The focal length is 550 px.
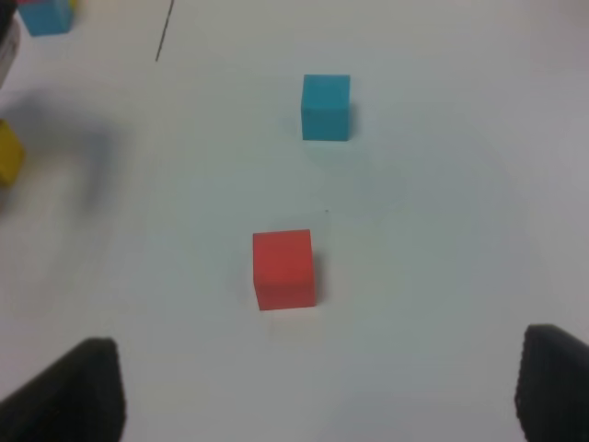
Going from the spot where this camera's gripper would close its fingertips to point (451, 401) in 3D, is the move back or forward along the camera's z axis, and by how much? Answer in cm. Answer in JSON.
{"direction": "forward", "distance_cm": 22.4}

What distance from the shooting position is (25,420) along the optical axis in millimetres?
85

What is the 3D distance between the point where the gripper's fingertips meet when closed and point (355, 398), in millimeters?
245

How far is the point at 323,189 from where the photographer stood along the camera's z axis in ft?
1.492

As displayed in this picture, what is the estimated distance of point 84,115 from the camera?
531 mm

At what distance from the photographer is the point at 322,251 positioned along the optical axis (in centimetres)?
41.7

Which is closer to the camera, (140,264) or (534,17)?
(140,264)

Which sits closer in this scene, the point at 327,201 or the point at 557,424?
the point at 557,424

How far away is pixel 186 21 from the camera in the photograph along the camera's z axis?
614mm

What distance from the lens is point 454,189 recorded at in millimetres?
445

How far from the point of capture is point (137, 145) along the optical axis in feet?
1.642

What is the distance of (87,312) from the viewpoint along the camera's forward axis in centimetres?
40.0

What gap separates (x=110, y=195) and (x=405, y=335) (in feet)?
0.871

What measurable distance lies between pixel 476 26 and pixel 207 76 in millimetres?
278

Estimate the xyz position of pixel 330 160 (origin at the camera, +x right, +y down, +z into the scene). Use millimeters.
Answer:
(33, -55, 474)

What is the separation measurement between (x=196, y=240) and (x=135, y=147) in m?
0.124

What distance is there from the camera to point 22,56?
1.950 ft

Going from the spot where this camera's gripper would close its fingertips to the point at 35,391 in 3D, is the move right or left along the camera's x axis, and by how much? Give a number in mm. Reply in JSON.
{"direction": "left", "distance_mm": 47}

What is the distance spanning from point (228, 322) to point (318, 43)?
323mm

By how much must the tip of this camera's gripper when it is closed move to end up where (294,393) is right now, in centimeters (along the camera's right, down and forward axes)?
(-0.4, 7.7, 23.4)

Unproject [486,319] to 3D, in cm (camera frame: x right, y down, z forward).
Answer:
(13.0, 6.4, 37.6)

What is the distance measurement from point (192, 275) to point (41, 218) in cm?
14.4

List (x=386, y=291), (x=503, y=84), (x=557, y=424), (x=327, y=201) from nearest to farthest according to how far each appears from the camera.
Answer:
(x=557, y=424)
(x=386, y=291)
(x=327, y=201)
(x=503, y=84)

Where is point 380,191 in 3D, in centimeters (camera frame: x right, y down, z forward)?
(7.1, -2.7, 44.9)

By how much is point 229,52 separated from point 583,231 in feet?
1.218

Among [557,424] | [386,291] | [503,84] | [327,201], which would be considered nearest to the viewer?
[557,424]

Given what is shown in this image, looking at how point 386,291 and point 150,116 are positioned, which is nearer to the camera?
point 386,291
